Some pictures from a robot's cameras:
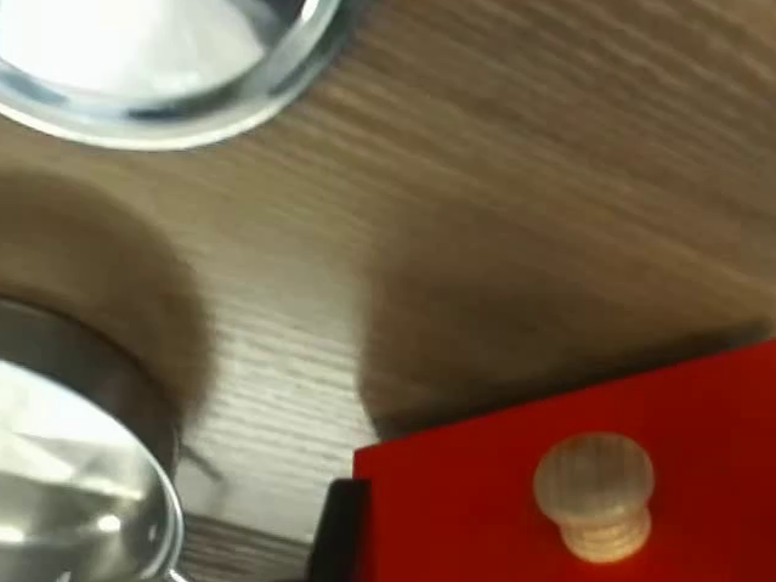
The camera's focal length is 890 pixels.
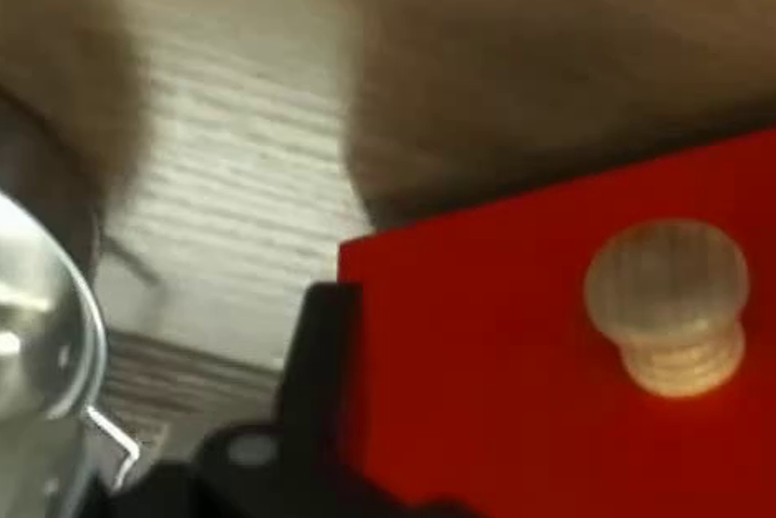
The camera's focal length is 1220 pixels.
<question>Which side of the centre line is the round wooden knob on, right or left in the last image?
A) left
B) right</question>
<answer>B</answer>
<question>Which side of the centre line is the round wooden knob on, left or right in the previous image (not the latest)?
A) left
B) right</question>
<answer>B</answer>
